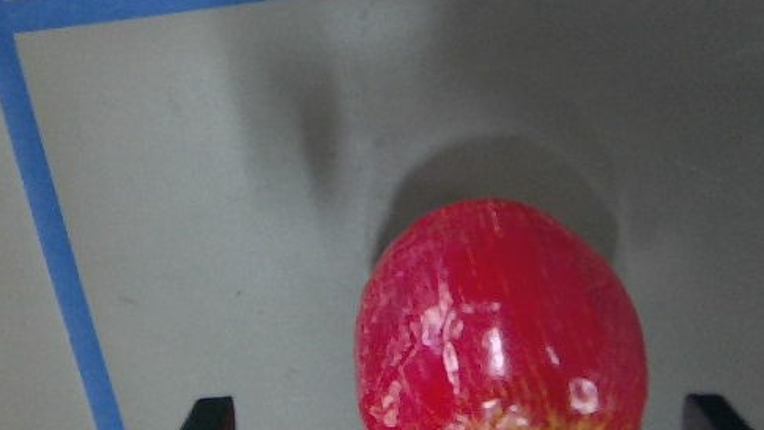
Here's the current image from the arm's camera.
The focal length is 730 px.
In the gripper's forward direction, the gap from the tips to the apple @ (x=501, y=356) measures 1.0 cm.
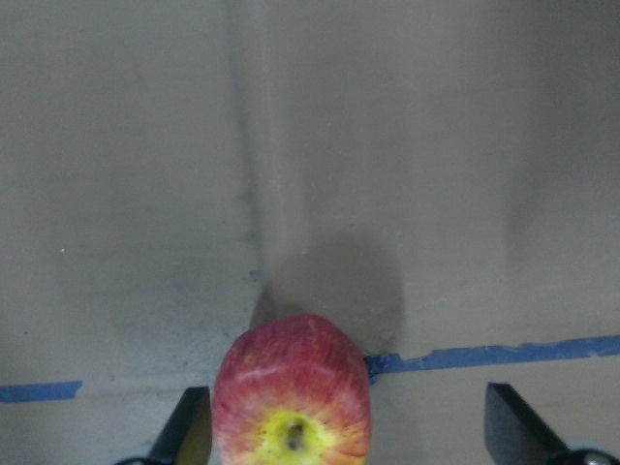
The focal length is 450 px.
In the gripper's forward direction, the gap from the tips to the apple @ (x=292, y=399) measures 0.7 cm.
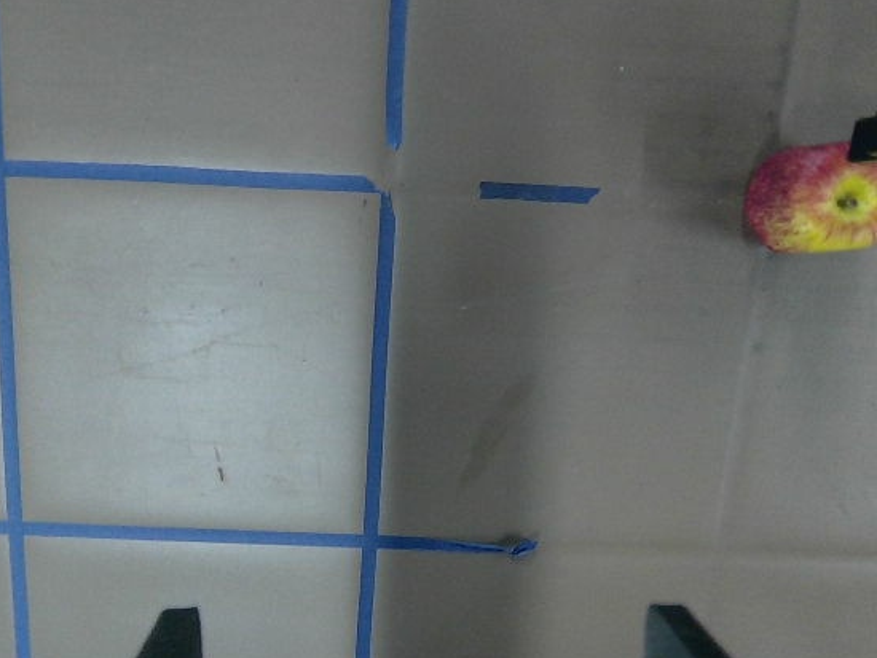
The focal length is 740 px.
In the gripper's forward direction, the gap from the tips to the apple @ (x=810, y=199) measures 25.5 cm.
